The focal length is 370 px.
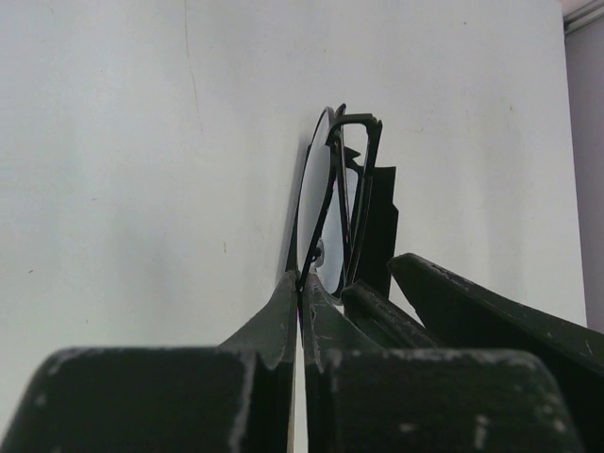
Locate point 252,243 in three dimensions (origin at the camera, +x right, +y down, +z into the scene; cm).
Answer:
(-5.2, 1.3, 36.2)

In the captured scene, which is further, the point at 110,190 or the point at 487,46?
the point at 487,46

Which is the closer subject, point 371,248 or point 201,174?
point 201,174

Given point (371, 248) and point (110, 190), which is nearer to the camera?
point (110, 190)

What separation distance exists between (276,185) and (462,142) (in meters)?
0.297

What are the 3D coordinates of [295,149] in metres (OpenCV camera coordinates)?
(-0.010, -0.085, 0.394)

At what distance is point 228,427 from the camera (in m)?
0.031

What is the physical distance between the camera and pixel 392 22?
474mm

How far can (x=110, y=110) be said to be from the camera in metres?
0.313

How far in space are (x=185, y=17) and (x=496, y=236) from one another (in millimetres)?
485

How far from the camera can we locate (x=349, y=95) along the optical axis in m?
0.433

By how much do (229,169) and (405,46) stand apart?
30.0cm

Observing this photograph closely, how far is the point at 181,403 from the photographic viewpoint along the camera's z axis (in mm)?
31

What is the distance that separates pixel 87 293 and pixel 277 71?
0.924ft

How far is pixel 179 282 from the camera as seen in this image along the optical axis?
1.074ft

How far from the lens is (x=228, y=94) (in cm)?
36.4

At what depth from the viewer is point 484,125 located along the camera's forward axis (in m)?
0.543
